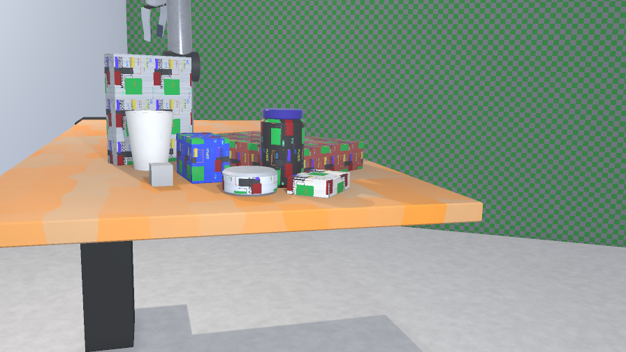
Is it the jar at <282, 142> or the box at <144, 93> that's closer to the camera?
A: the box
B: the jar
B
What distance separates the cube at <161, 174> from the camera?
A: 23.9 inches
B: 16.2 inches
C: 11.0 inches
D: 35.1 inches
D
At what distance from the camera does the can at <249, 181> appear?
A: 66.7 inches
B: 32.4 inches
B
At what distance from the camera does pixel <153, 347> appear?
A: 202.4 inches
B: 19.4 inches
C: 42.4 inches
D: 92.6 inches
D
